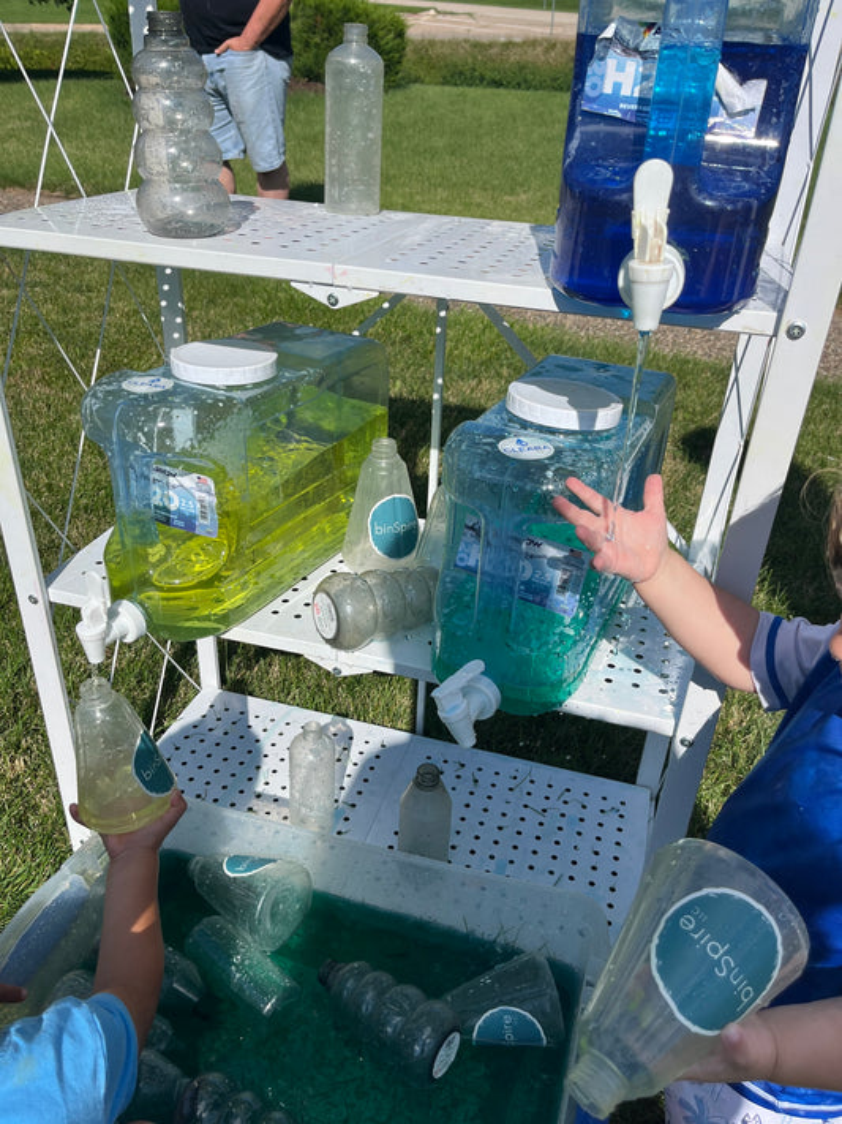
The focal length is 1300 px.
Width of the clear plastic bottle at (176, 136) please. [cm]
7.0 cm
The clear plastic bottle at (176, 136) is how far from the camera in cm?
125.1 cm
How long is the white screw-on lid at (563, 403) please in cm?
10.4 cm
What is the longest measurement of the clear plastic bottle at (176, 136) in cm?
21.7 cm
